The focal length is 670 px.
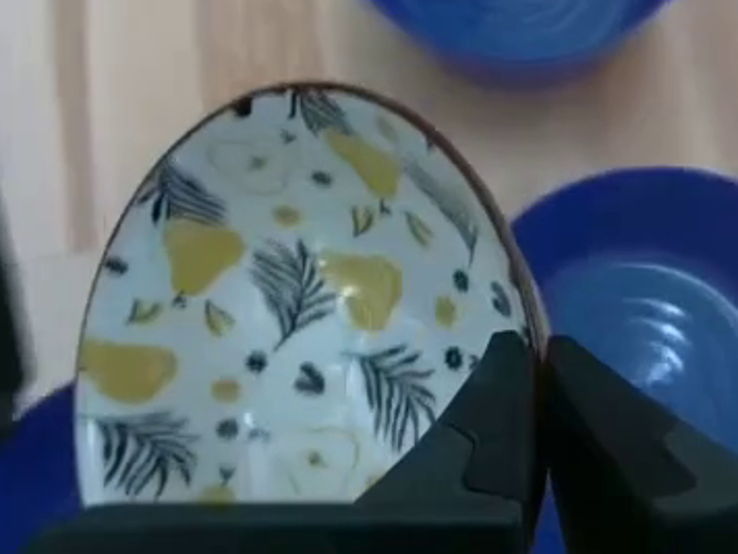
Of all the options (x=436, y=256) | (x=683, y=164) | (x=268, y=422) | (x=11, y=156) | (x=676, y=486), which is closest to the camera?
(x=676, y=486)

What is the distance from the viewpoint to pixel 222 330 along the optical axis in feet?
0.514

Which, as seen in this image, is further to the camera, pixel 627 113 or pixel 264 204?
pixel 627 113

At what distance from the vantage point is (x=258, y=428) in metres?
0.154

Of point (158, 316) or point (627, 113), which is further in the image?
point (627, 113)

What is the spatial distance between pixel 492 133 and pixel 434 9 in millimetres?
54

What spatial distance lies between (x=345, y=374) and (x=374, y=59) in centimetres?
14.3

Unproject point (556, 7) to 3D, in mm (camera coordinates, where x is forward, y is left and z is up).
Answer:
(236, -68, 99)

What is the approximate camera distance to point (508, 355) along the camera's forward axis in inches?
3.77

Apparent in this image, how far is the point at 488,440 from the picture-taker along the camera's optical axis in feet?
0.229

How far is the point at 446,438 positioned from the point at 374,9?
21.6cm

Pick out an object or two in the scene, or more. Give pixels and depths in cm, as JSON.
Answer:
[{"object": "bowl", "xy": [303, 330], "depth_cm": 15.2}]

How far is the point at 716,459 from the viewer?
6.3cm

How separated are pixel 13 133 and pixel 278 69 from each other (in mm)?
104

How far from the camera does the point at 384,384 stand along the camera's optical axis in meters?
0.142

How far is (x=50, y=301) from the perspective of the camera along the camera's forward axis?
259 millimetres

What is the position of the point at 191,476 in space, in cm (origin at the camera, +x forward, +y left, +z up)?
(15.4, 3.7, -4.2)

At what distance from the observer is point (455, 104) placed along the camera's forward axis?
0.239 metres
